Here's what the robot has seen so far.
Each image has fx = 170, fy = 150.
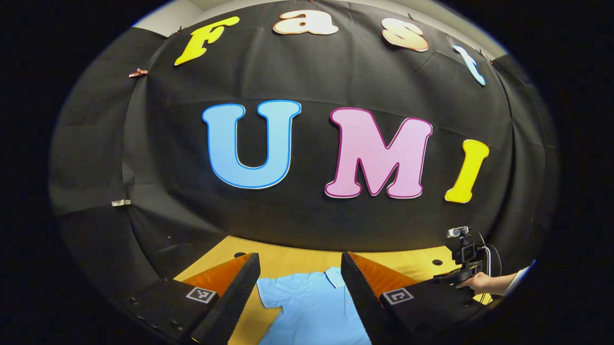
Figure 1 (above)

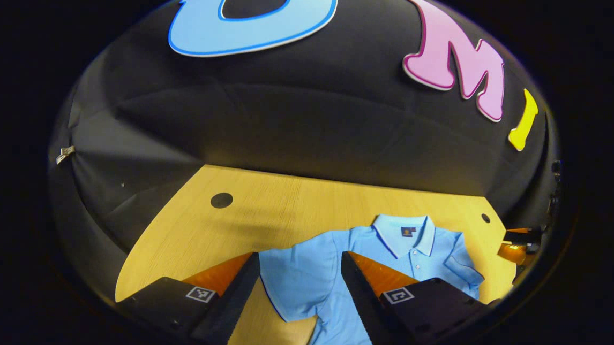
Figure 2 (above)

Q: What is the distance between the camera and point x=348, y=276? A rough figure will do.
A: Approximately 5 inches.
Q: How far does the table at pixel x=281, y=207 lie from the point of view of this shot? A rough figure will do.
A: Approximately 14 inches.
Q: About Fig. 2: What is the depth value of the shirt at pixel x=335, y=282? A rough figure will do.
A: Approximately 8 inches.
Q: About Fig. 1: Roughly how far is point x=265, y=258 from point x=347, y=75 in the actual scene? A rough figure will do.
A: Approximately 31 inches.
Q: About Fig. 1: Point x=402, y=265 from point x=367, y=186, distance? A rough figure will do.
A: Approximately 17 inches.
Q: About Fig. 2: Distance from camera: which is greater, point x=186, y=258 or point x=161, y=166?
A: Point x=161, y=166.
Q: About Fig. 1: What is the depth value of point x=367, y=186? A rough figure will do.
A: Approximately 20 inches.
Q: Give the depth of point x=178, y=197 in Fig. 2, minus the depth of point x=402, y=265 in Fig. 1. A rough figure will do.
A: -7 inches.
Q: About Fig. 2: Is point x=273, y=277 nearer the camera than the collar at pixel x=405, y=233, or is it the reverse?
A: Point x=273, y=277.
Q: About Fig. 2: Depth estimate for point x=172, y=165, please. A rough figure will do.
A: Approximately 15 inches.
